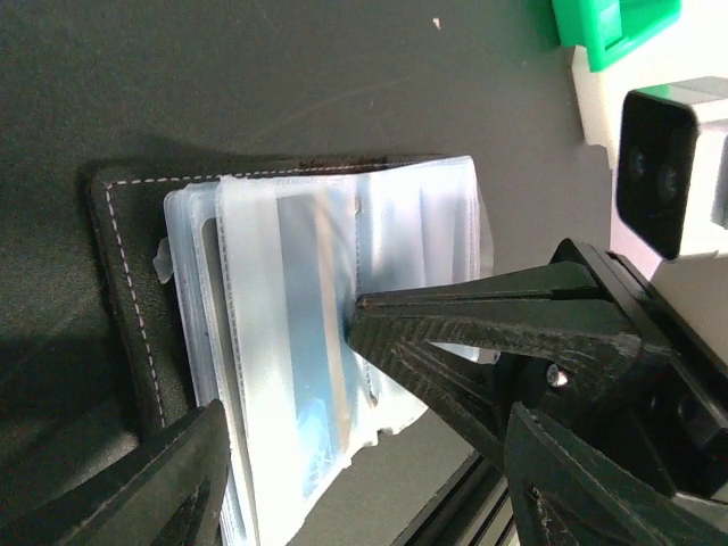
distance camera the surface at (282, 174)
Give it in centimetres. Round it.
13 centimetres
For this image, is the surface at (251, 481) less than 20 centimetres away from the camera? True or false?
true
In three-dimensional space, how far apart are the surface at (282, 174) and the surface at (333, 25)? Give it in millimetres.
55 millimetres
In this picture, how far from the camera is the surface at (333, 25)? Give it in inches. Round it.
6 inches
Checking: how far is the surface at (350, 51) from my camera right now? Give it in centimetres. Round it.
15 centimetres
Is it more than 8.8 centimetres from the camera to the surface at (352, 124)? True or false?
true
